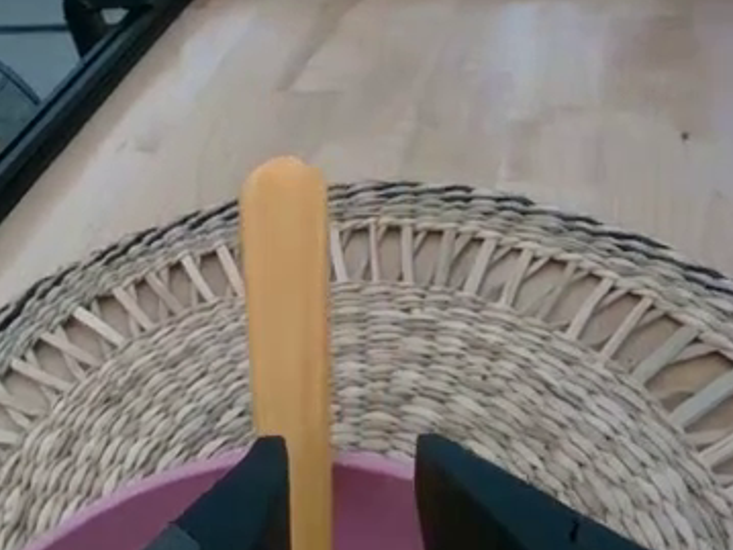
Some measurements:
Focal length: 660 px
| L/R of the orange-handled utensil near <286, 409> w.r.t. gripper | left |
| forward reach from the fingertips to the orange-handled utensil near <286, 409> (centimeters) | 1 |
